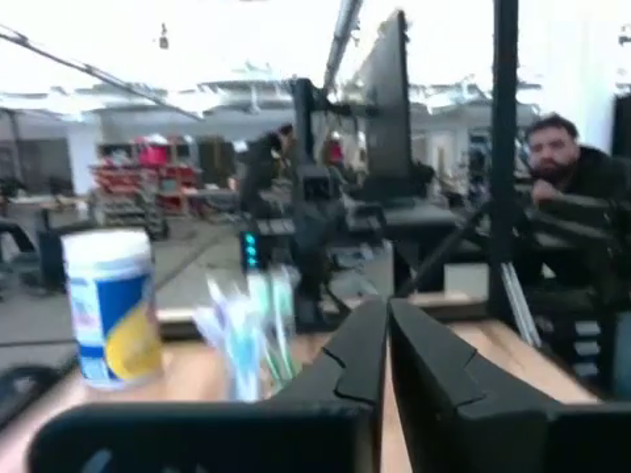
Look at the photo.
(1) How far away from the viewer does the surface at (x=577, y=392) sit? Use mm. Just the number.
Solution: 434
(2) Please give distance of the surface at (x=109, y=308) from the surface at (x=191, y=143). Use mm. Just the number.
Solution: 4127
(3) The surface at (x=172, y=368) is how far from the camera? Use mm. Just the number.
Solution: 538
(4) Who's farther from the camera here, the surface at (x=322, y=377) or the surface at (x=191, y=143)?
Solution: surface at (x=191, y=143)
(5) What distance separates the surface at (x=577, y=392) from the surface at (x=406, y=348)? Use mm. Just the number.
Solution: 463
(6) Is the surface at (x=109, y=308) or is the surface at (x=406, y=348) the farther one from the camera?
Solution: surface at (x=109, y=308)
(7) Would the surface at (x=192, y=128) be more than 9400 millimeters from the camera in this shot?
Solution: No
